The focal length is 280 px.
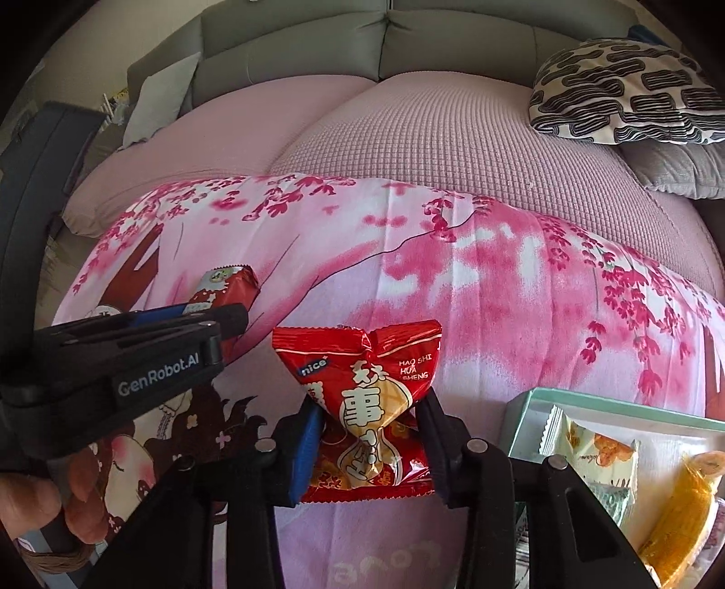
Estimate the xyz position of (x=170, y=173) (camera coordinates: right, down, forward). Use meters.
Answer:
(-0.365, -0.271, 0.365)

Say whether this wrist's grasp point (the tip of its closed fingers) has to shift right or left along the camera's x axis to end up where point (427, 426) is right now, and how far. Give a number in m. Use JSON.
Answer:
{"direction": "right", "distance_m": 0.020}

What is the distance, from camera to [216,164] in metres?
0.340

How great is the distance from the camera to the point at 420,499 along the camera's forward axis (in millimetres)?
115

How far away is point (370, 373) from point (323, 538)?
9.5 cm

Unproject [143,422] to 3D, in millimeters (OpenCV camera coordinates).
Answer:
(-164, 75, 145)

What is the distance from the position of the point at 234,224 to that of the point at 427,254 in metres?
0.171

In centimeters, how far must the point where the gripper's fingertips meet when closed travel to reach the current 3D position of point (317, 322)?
6.1

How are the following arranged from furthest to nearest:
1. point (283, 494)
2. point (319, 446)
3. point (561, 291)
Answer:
point (561, 291)
point (319, 446)
point (283, 494)

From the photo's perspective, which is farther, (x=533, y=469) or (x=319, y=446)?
(x=319, y=446)

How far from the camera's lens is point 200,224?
0.747 ft

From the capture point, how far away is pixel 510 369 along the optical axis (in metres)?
0.140

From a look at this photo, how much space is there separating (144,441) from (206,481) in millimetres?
140

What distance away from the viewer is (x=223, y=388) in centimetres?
15.3

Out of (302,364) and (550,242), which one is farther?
(550,242)

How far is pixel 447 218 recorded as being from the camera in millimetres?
194

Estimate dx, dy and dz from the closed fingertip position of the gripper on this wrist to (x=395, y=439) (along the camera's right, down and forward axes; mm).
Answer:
(10, 9, -29)

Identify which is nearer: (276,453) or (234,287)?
(276,453)

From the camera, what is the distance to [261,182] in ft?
0.846

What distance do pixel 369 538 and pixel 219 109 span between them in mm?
872

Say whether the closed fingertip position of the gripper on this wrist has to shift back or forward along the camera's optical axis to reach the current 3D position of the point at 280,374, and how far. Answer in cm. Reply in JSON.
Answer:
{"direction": "forward", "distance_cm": 2.6}

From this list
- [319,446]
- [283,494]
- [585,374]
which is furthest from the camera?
[585,374]

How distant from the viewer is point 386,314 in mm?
164

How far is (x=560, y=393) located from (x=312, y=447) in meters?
0.109

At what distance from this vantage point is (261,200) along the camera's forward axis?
234mm

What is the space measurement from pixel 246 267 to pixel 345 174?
0.533 feet

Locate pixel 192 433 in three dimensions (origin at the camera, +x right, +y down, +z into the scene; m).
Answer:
(-0.111, 0.072, 0.141)
